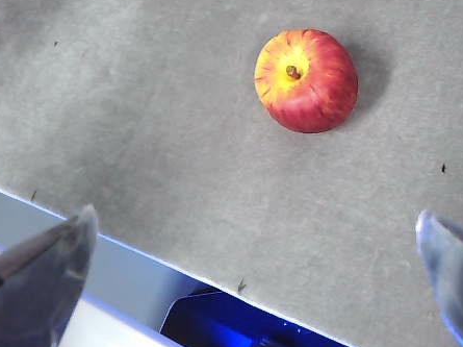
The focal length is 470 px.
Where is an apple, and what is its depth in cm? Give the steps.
Position in the image: (307, 82)
Edges: (306, 29), (306, 132)
Size in pixels = 132 − 29 = 103 px
Real size ≈ 6.9 cm
Distance from the camera = focal length × real size / size in pixels = 470 × 6.9 / 103 = 31.5 cm
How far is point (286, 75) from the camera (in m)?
0.313
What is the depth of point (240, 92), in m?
0.391
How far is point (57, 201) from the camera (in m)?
0.416
